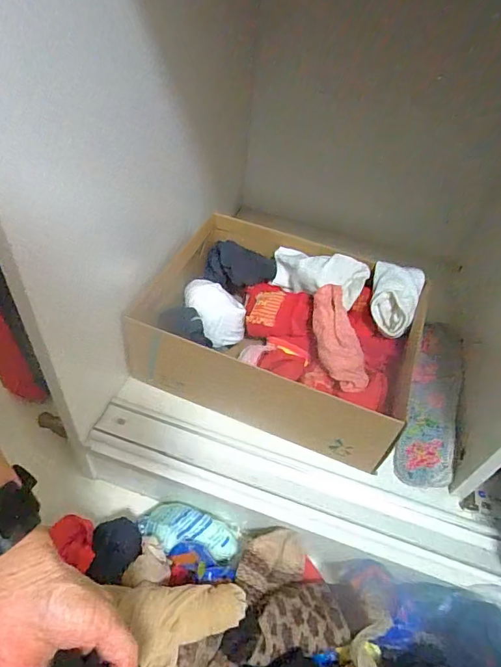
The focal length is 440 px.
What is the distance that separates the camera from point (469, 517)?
0.511 metres

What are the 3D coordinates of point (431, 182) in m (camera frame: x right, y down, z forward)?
(0.310, -0.259, 0.760)

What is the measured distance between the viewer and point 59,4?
0.437 m

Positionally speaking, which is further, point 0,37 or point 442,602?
point 0,37

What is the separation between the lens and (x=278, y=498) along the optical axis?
504 mm

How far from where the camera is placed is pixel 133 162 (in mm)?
668

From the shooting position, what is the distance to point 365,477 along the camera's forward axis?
53.6cm

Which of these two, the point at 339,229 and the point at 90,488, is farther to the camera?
the point at 339,229

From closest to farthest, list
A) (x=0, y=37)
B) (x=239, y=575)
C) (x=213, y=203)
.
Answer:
1. (x=239, y=575)
2. (x=0, y=37)
3. (x=213, y=203)

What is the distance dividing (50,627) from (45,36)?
566 mm

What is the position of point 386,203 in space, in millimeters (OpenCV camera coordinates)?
(257, -246, 836)

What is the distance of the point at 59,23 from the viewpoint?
1.501ft

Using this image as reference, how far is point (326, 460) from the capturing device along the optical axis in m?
0.543

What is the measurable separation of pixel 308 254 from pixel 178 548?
42.2 centimetres

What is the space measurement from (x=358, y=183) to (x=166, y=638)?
2.490 ft

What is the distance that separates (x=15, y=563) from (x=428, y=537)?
16.25 inches

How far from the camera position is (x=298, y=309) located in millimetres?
596

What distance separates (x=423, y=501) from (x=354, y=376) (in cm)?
16.5

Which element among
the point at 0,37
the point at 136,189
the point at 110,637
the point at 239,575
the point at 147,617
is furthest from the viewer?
the point at 136,189

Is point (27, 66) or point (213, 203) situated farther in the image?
point (213, 203)

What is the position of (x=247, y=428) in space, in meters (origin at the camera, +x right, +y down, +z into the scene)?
(-0.004, 0.120, 0.559)

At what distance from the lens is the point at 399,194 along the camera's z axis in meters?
0.807

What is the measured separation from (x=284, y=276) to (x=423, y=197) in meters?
0.334
